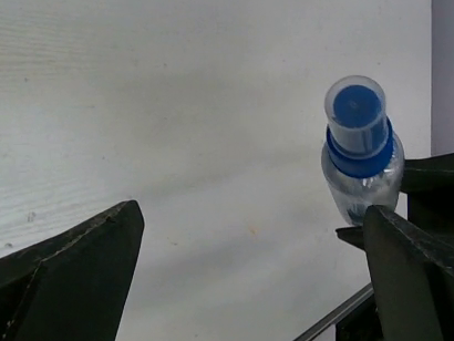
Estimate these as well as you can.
Q1. For alignment with the bottle, what lateral step should the arm take? In millimetres, please. No need to be exact. Write numbers in words.
A1. thirty-five millimetres to the right

Q2. What is the depth gap between the gripper fingertips and the bottle, along the approach direction only? In millimetres, please. No need to be exact. Write numbers in words.
A2. eight millimetres

